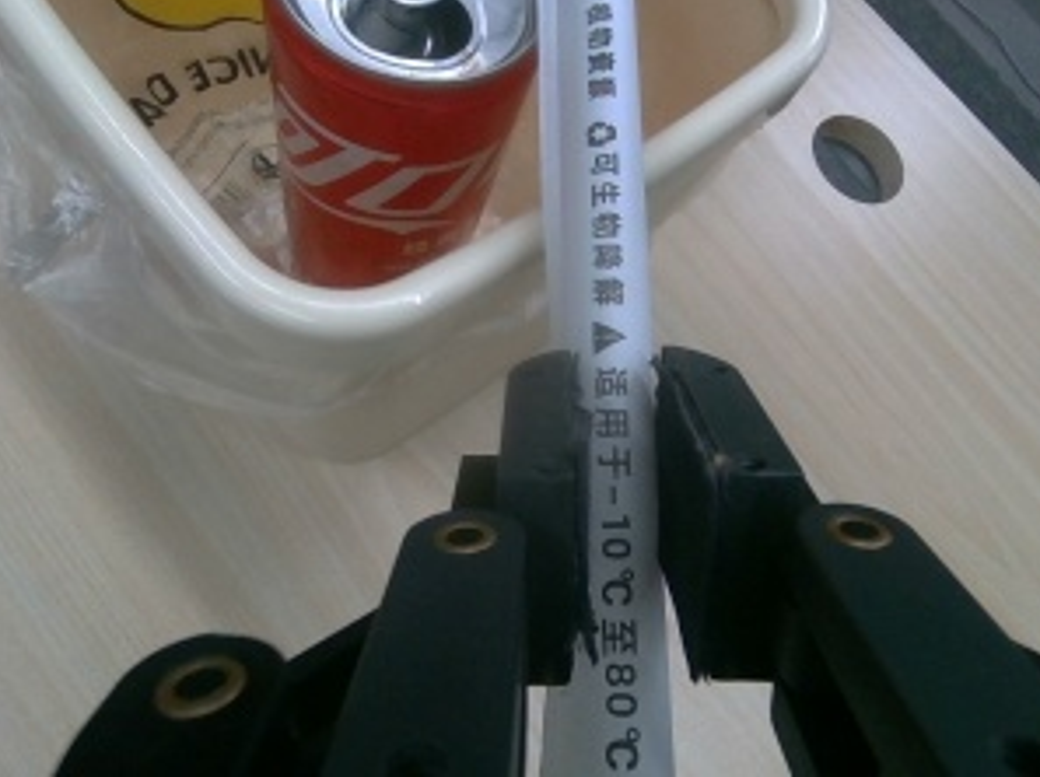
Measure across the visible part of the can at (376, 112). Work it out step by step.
Actual span ≈ 5.0 cm
Opposite edges: (278, 112), (516, 112)
Span in the image = 516 − 278 = 238 px
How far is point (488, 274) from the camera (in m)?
0.135
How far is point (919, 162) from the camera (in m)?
0.376
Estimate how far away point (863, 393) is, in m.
0.322
